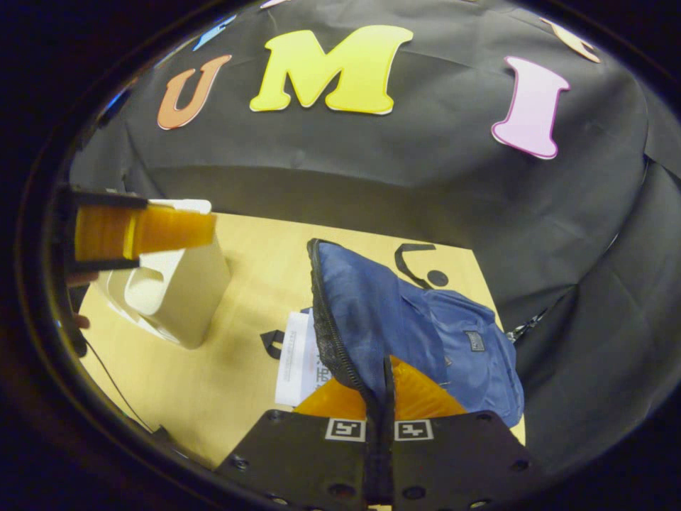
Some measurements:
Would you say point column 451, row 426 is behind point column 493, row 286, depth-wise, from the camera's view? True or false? false
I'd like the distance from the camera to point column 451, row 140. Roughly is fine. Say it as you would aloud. sixteen inches
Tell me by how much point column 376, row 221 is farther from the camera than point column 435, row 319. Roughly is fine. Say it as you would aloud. ten inches
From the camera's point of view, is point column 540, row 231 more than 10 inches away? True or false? true
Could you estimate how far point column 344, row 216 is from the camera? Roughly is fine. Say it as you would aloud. twenty-five inches
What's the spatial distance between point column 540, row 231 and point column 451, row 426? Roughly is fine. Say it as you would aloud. twenty-seven inches
